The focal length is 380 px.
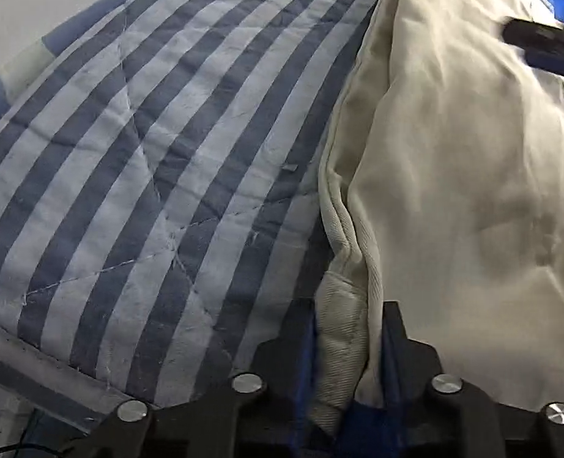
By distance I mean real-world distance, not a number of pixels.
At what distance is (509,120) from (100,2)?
0.244 m

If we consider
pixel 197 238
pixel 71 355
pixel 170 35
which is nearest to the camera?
pixel 71 355

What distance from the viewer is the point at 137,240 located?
0.432ft

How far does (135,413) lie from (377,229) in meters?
0.110

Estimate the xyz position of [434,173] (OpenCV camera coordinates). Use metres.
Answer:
(0.069, -0.025, 0.161)

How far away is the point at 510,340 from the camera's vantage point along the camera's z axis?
14.2cm

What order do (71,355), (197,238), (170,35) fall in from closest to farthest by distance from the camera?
(71,355) < (197,238) < (170,35)

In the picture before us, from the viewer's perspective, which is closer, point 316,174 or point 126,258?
point 126,258

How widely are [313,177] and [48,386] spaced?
135 mm

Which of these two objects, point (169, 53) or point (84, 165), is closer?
point (84, 165)

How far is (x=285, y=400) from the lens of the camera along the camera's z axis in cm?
7.7

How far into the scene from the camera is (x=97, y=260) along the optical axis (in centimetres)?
12.5

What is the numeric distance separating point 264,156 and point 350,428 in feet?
0.366

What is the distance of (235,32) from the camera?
18.2 cm

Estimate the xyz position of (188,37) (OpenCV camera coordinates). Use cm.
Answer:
(-5.1, -9.7, 17.2)

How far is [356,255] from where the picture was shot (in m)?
0.128

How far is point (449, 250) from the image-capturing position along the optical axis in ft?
0.506

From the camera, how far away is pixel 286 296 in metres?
0.136

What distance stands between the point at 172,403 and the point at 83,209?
7.7 centimetres

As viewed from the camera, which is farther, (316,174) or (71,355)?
(316,174)

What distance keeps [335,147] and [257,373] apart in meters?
0.104

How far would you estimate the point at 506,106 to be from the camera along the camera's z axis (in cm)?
18.3

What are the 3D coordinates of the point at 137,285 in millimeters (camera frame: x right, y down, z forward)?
(-52, 20, 126)
